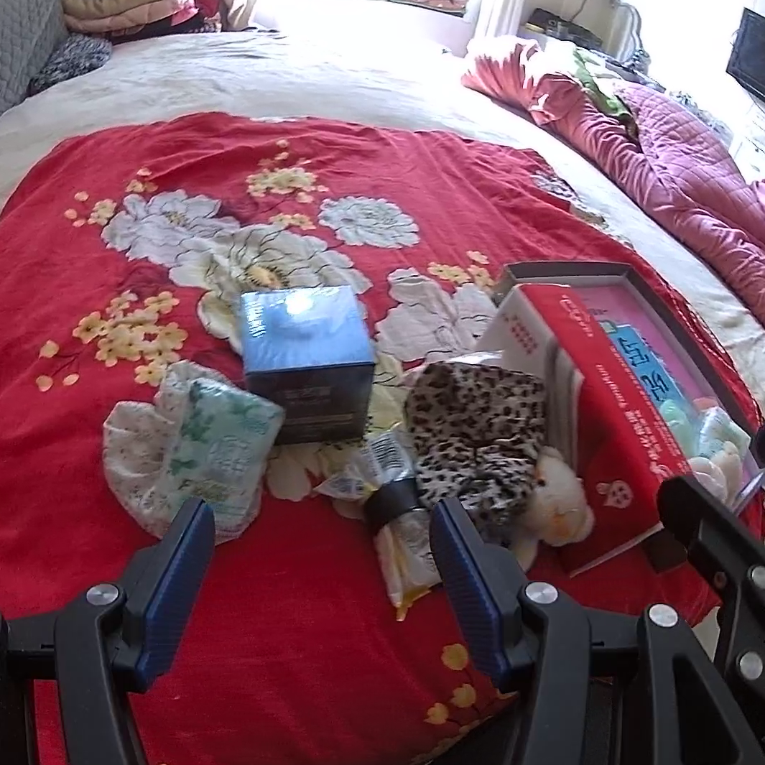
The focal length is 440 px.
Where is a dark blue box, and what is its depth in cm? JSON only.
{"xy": [304, 358], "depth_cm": 24.7}
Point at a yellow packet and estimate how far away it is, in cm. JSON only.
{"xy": [401, 558], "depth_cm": 22.2}
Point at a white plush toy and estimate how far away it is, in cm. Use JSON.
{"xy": [559, 507], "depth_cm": 21.1}
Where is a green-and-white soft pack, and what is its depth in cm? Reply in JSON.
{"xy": [215, 443], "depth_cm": 21.5}
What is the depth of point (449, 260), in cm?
42.0
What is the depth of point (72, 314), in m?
0.315
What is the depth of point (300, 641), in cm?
20.7
